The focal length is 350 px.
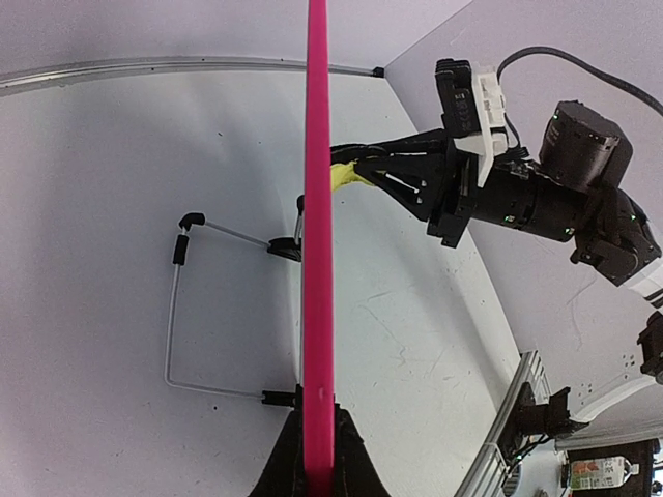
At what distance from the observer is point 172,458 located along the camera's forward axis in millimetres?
236

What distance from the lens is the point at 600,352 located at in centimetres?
58.9

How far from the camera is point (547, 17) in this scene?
478 mm

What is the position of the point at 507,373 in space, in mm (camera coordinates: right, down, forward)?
(382, 272, 628)

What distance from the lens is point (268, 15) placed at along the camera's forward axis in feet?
1.33

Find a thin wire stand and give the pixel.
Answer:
[171, 312]

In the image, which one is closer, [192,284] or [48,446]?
[48,446]

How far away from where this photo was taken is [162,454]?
0.23 meters

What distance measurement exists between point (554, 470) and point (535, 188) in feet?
2.90

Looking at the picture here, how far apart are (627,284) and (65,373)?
0.87 meters

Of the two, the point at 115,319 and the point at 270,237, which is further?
the point at 270,237

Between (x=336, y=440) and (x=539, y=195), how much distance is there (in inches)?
10.32

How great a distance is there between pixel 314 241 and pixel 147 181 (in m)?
0.29

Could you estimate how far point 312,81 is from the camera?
0.09 meters

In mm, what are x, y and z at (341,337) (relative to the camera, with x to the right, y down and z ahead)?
(21, 109, 393)

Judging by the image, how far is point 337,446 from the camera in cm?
7.1

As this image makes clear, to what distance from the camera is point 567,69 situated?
0.49 meters

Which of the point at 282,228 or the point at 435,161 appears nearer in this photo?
the point at 435,161
